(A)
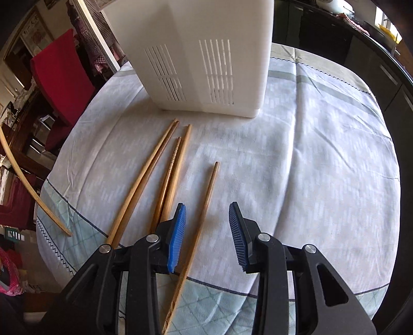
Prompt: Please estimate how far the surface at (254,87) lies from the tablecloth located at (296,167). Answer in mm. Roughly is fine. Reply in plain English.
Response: Close to 87 mm.

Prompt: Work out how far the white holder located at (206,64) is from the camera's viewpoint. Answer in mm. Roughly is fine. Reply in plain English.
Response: Maybe 114 mm.

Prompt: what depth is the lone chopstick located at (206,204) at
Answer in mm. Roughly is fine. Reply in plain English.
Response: Approximately 140 mm.

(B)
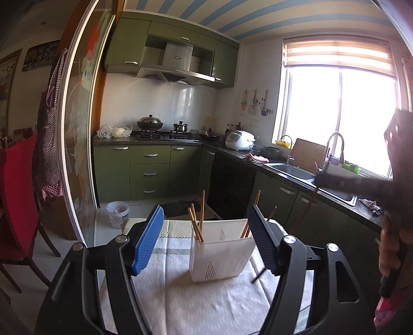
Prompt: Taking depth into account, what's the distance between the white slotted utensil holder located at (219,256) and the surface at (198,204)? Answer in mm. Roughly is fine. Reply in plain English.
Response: I get 1746 mm.

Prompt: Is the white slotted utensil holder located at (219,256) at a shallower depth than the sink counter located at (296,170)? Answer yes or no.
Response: Yes

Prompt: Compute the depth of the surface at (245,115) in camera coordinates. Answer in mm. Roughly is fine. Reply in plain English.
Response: Looks like 2020 mm.

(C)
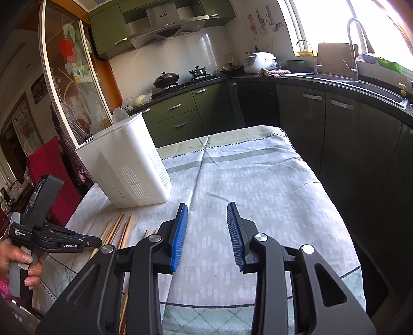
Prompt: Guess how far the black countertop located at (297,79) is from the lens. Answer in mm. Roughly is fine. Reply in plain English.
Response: Maybe 634 mm.

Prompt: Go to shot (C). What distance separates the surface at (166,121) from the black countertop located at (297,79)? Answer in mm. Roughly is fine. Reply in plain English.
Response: Looks like 1377 mm.

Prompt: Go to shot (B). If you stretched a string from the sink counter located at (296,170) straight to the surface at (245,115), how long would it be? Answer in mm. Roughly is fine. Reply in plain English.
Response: The distance is about 1077 mm.

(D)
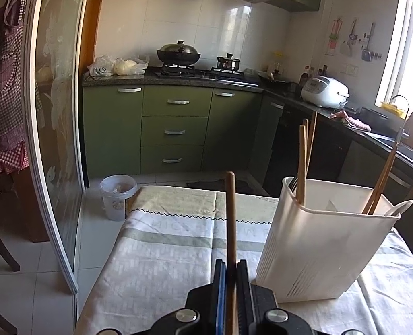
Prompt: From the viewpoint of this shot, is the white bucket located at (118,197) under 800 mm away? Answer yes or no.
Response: No

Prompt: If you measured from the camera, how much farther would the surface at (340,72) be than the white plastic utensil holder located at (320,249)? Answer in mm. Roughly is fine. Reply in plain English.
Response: Estimated 1451 mm.

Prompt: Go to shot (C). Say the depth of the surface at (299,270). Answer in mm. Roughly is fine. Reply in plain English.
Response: Estimated at 55 mm.

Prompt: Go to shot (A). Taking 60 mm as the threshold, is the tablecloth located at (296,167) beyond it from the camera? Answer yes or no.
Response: Yes

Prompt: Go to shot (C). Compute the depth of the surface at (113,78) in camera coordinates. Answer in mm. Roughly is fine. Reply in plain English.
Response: 1638 mm, roughly.

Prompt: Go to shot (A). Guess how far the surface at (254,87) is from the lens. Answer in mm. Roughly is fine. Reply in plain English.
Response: 124 mm, roughly.

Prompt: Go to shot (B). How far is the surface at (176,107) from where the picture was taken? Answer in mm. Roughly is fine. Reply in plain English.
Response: It's roughly 2136 mm from the lens.

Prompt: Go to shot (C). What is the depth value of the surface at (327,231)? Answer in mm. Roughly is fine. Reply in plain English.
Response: 147 mm or so.

